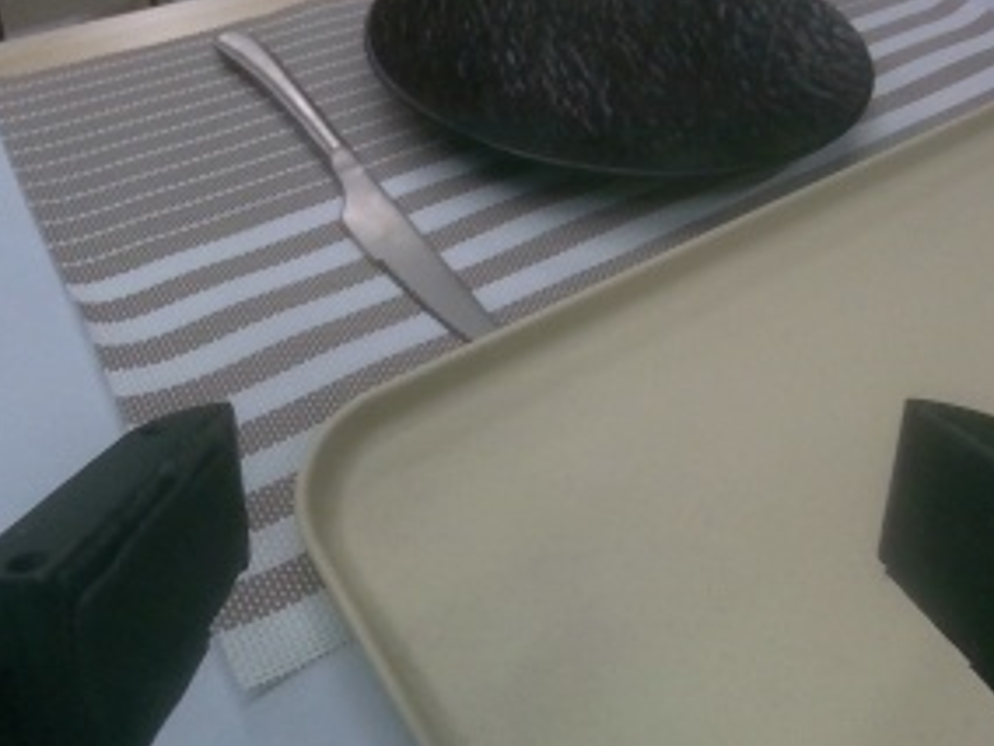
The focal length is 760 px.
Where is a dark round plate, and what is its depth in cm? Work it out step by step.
Position in the image: (642, 71)
Endpoints: (379, 71), (873, 71)
Span in pixels = 873 − 379 = 494 px
True span ≈ 19.5 cm
Distance from the camera = focal length × true span ÷ span in pixels = 760 × 19.5 ÷ 494 = 30.0 cm
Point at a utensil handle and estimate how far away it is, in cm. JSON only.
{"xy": [239, 47], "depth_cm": 33.2}
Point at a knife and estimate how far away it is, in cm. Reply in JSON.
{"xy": [400, 253], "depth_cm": 25.7}
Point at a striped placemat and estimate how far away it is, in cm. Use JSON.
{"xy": [239, 309], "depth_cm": 23.9}
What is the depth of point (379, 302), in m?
0.244
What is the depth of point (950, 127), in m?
0.292
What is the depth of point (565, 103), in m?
0.303
